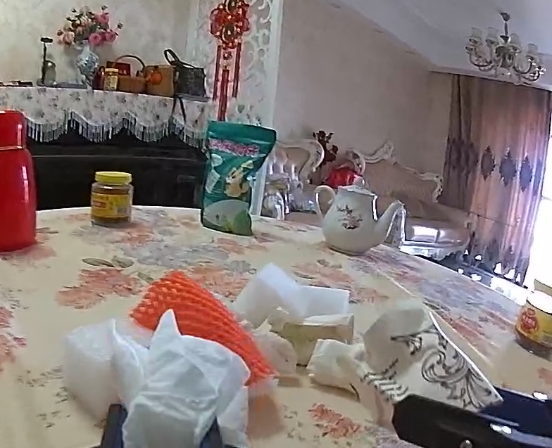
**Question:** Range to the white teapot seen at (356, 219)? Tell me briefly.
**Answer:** Approximately 36.8 in.

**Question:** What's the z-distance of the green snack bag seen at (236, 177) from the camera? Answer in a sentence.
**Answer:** The depth is 36.6 in.

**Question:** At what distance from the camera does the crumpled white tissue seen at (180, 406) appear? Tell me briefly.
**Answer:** About 3.9 in.

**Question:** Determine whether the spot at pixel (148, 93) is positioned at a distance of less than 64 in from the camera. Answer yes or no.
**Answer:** No.

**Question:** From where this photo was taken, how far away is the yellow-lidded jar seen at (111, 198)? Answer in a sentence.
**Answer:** The camera is 32.8 in from the yellow-lidded jar seen at (111, 198).

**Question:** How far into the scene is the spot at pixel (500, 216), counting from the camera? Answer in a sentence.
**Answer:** That's 198.0 in.

